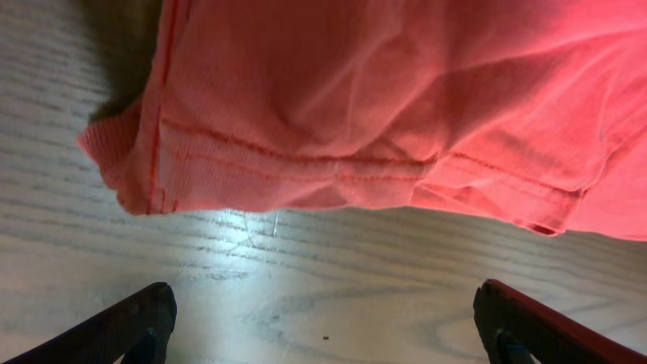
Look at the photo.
(1) Tell me the sideways offset of the red cloth seen at x=450, y=105 relative to the end effector.
Solution: 4.3 centimetres right.
(2) From the fingertips, how far forward (along the gripper axis) is the red cloth seen at x=450, y=105?
Solution: 4.2 centimetres.
